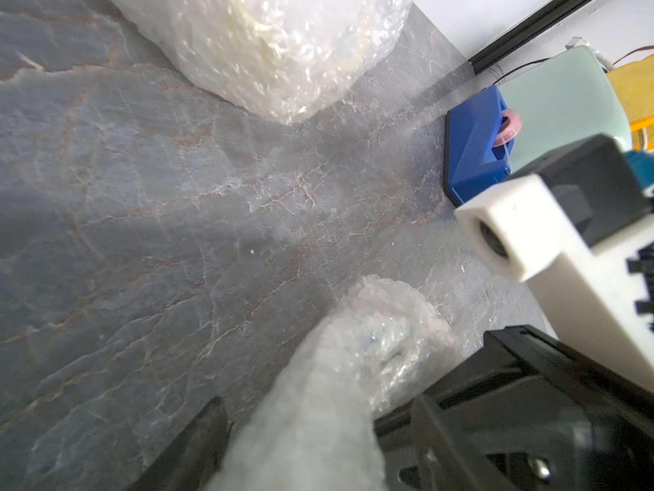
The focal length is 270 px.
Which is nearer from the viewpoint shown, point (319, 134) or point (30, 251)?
point (30, 251)

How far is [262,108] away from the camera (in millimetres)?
114

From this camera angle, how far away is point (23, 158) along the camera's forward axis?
0.295ft

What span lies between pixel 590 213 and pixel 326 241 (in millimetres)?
125

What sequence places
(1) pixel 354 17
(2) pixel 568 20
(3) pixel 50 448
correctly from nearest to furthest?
(3) pixel 50 448 → (1) pixel 354 17 → (2) pixel 568 20

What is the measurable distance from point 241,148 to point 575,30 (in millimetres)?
705

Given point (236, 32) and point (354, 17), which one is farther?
point (354, 17)

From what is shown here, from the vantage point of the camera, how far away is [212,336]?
0.12 meters

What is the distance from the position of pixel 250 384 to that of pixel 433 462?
8.2 cm

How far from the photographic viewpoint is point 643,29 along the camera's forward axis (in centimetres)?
46.7

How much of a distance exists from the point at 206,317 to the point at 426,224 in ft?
0.77

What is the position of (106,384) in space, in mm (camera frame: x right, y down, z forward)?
(-77, 45, 93)

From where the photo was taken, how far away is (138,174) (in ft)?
0.37

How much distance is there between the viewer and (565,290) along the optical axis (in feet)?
0.33

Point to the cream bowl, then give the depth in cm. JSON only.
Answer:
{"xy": [265, 55], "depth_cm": 9.3}

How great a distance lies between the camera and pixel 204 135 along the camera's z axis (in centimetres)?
13.8

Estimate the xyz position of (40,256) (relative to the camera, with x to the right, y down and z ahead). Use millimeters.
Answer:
(-96, 3, 88)

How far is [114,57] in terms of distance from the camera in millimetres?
116
